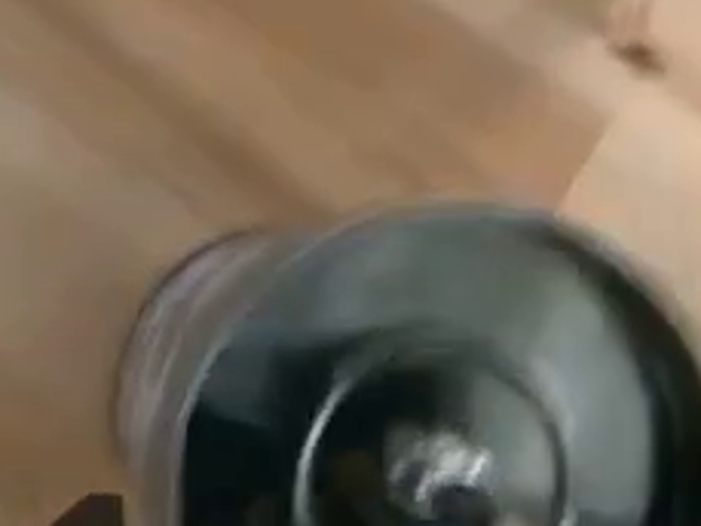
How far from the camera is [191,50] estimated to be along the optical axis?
0.688ft

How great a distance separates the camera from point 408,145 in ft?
0.733

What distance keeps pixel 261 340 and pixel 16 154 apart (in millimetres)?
85

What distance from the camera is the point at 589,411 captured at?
15.9cm

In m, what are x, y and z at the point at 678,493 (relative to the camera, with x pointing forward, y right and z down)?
(0.163, 0.050, 0.036)

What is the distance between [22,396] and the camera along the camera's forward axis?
0.197m

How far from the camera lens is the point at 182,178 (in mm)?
208

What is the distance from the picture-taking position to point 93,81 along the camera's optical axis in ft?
0.667

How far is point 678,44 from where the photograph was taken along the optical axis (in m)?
0.242

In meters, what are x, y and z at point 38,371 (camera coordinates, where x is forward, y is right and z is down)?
(0.198, -0.065, 0.022)

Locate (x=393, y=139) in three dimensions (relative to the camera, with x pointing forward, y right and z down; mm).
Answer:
(222, 8, -26)

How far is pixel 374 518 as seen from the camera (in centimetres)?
9.8

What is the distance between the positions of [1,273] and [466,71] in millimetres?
109

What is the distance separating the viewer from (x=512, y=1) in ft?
0.759
